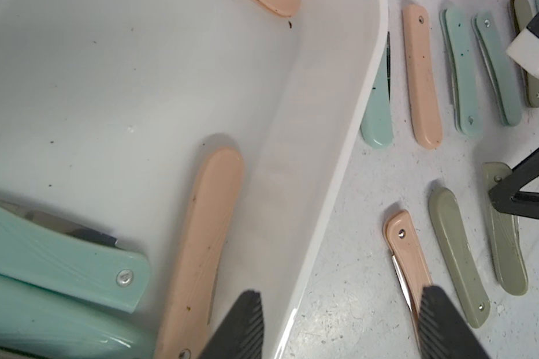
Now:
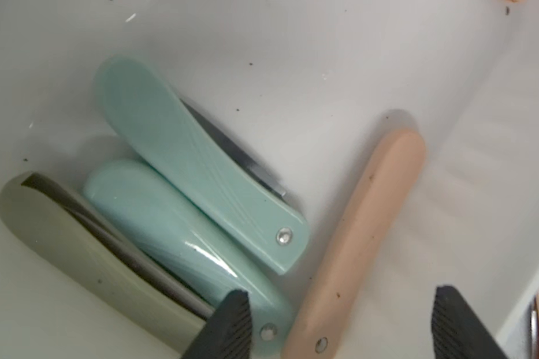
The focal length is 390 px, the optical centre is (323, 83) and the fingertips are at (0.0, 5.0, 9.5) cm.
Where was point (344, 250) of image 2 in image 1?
[182, 269]
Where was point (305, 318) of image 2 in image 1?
[162, 340]
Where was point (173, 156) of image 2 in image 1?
out of view
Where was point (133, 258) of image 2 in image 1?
out of view
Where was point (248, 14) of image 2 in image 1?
[35, 99]
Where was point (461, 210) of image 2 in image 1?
[280, 198]
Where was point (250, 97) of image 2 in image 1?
[60, 170]
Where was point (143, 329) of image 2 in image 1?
out of view
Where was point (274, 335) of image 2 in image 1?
out of view
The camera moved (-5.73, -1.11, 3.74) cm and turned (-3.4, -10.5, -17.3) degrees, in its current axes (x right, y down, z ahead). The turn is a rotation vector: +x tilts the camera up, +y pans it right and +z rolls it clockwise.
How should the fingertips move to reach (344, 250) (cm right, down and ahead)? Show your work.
In image 1: (182, 269)
Lens distortion: small
With the camera's turn undone = (182, 269) rotated by (3.4, 10.5, 17.3) degrees = (219, 196)
Disparity in x = 219 - 344 = -125 px
Pixels from centre = 219 - 323 = -104 px
Depth = (focal length * move right - pixels from centre * move ahead) / disparity = (390 * (-5.73) - (-104) * 3.74) / (-125) = (-2234.7 - (-388.96)) / (-125) = -1845.74 / (-125) = 14.8 cm
Right of the camera: about 0.8 cm
Down from the camera: about 5.9 cm
From the fingertips = (right, down, depth) - fingertips = (0.8, 5.9, 14.8) - (0.0, 5.0, 9.5) = (0.8, 0.9, 5.3) cm
If I closed now, would that point be between the fingertips? no
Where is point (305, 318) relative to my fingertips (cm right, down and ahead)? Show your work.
In image 1: (162, 340)
Lens distortion: small
With the camera's turn undone = (162, 340) rotated by (3.4, 10.5, 17.3) degrees = (186, 250)
Disparity in x = 186 - 305 = -119 px
Pixels from centre = 186 - 323 = -137 px
Depth = (focal length * move right - pixels from centre * move ahead) / disparity = (390 * (-5.73) - (-137) * 3.74) / (-119) = (-2234.7 - (-512.38)) / (-119) = -1722.32 / (-119) = 14.5 cm
Right of the camera: about -0.7 cm
Down from the camera: about 8.2 cm
From the fingertips = (right, down, depth) - fingertips = (-0.7, 8.2, 14.5) - (0.0, 5.0, 9.5) = (-0.7, 3.2, 5.0) cm
If I closed now, would that point be between the fingertips? no
